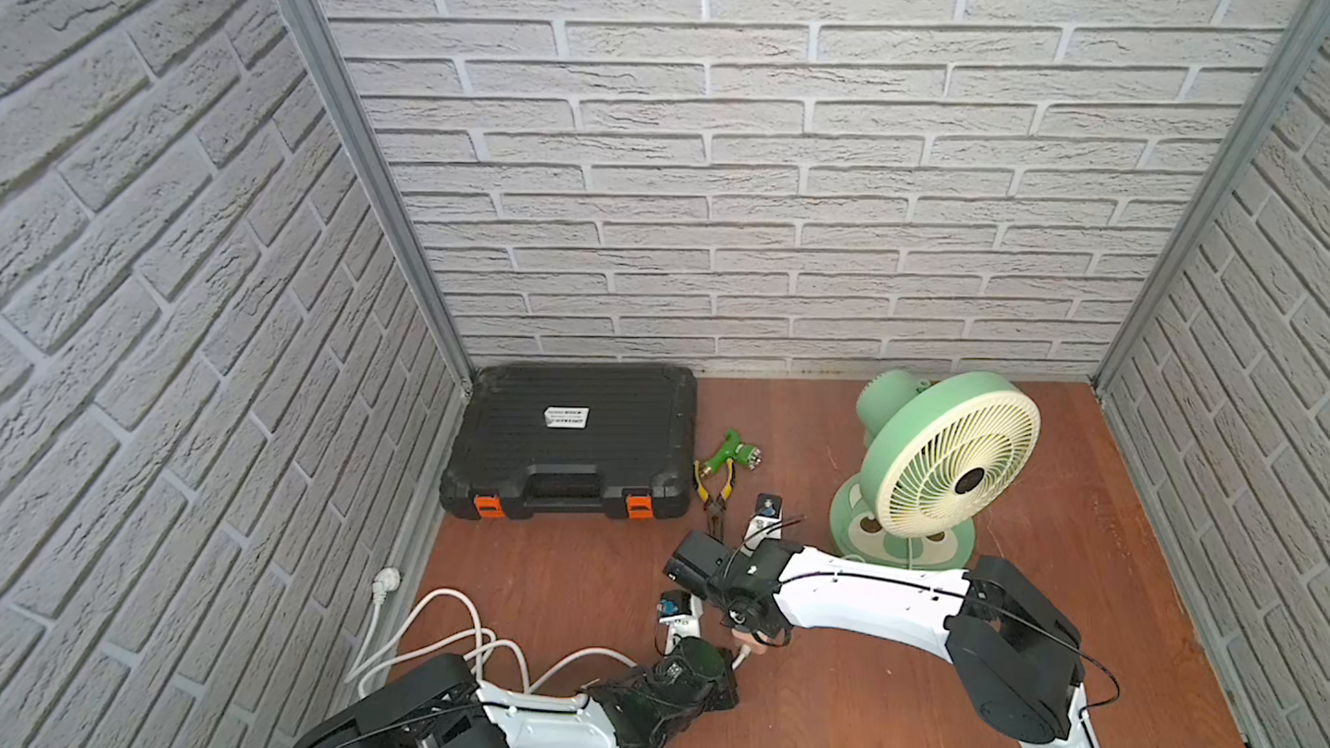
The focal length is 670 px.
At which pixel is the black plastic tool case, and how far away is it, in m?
(546, 440), 1.058 m
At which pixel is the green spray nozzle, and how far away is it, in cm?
(732, 446), 109.4 cm
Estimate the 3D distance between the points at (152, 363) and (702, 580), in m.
0.545
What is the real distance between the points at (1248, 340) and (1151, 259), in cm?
22.5
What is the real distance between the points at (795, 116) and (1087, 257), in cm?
52.9
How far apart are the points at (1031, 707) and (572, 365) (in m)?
0.975
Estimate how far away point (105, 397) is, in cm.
56.0
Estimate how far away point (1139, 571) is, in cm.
98.7
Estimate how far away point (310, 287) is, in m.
0.835
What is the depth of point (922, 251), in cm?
106.5
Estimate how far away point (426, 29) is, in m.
0.819
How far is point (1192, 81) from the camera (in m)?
0.868
